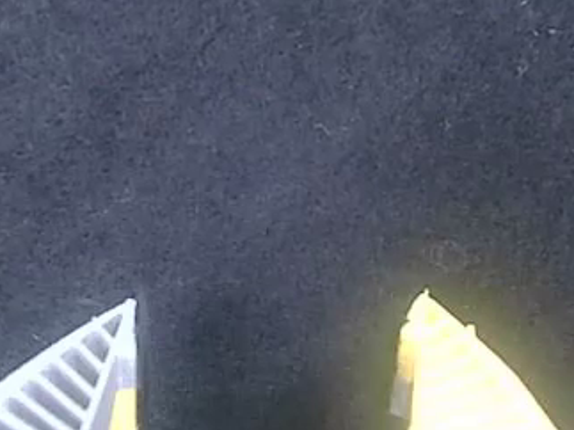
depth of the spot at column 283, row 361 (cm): 16
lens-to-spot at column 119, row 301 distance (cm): 15
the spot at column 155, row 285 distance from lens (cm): 15
